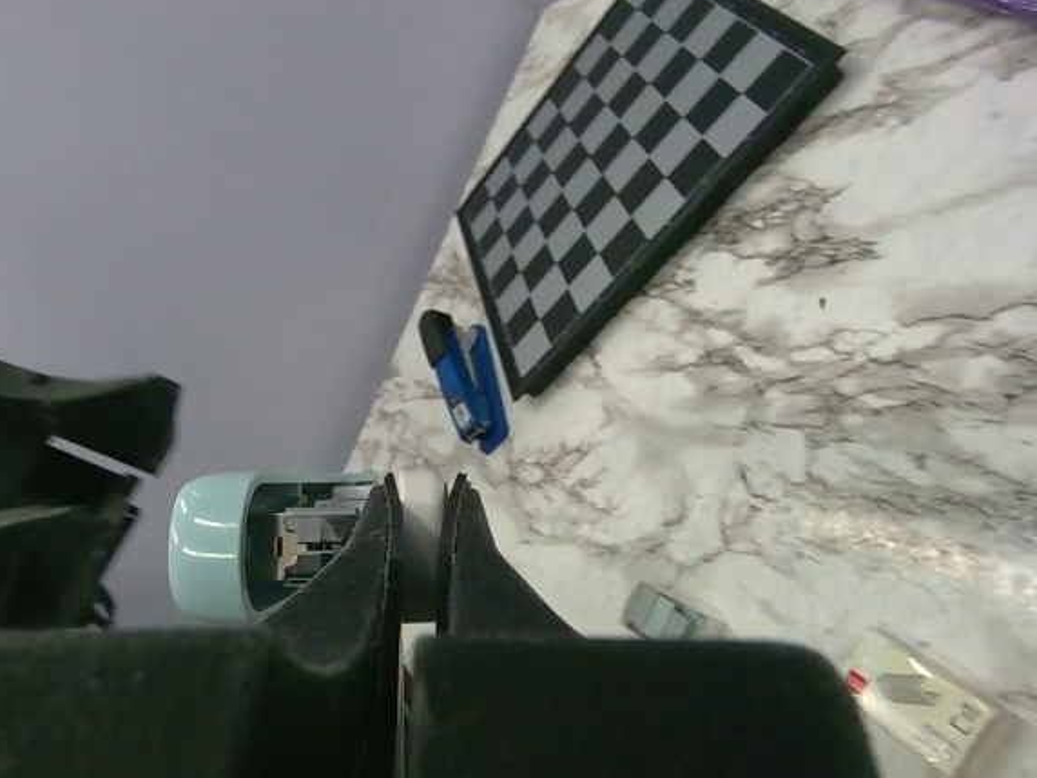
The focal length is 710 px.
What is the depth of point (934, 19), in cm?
39.7
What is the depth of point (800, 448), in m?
0.371
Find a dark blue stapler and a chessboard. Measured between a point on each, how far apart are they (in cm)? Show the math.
Dark blue stapler: at (459, 352), depth ≈ 63.7 cm
Chessboard: at (693, 78), depth ≈ 52.6 cm
Offset across the image ≈ 26.2 cm
Depth offset = 63.7 − 52.6 = 11.1 cm
Straight-line distance = √(offset across the image² + depth offset²) = √(26.2² + 11.1²) = 28.5 cm
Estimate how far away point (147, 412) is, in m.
0.304
